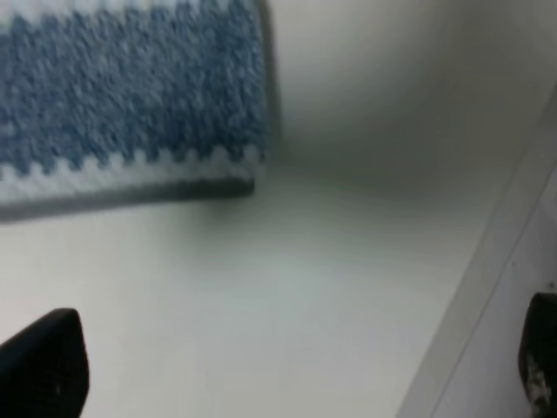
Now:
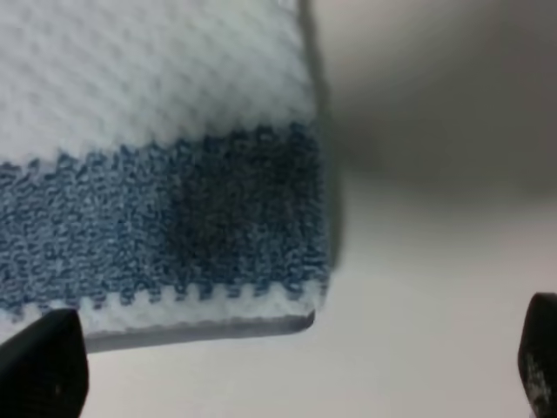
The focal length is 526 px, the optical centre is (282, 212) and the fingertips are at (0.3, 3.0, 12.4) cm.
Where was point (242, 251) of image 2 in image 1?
[186, 119]
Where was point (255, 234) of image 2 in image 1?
[198, 103]
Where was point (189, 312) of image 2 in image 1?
[136, 176]
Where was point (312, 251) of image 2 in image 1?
[251, 117]
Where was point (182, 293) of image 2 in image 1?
[129, 159]
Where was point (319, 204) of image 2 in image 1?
[257, 75]
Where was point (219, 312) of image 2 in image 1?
[165, 175]
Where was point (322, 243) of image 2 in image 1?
[260, 111]
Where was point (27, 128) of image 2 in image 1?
out of view
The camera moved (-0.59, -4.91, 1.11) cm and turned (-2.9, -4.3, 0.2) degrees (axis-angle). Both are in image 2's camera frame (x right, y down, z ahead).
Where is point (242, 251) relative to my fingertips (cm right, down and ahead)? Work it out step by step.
Match in image 1: (186, 119)
Lens distortion: small
Without the rotation = (186, 119) rotated by (2.9, 4.3, -0.2) degrees = (225, 93)
Parallax in y = 93 − 251 = -158 px
Pixels from centre = 93 − 212 = -119 px
Depth = (focal length × move down − pixels from centre × move ahead) / parallax = (526 × (-4.91) − (-119) × 1.11) / (-158) = (-2582.66 − (-132.09)) / (-158) = -2450.57 / (-158) = 15.5 cm
Right of the camera = (x − centre x) × depth / focal length = (242 − 282) × 15.5 / 526 = -1.2 cm
Down from the camera = (y − centre y) × depth / focal length = (251 − 212) × 15.5 / 526 = 1.1 cm
From the fingertips = (right, down, depth) − fingertips = (-1.2, 1.1, 15.5) − (0.3, 3.0, 12.4) = (-1.5, -1.9, 3.1) cm
Between the fingers? no
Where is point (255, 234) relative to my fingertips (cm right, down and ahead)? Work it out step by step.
Match in image 1: (198, 103)
Lens distortion: small
Without the rotation = (198, 103) rotated by (2.9, 4.3, -0.2) degrees = (237, 76)
Parallax in y = 76 − 234 = -158 px
Pixels from centre = 76 − 212 = -136 px
Depth = (focal length × move down − pixels from centre × move ahead) / parallax = (526 × (-4.91) − (-136) × 1.11) / (-158) = (-2582.66 − (-150.96)) / (-158) = -2431.7 / (-158) = 15.4 cm
Right of the camera = (x − centre x) × depth / focal length = (255 − 282) × 15.4 / 526 = -0.8 cm
Down from the camera = (y − centre y) × depth / focal length = (234 − 212) × 15.4 / 526 = 0.6 cm
From the fingertips = (right, down, depth) − fingertips = (-0.8, 0.6, 15.4) − (0.3, 3.0, 12.4) = (-1.1, -2.4, 3.0) cm
Between the fingers? no
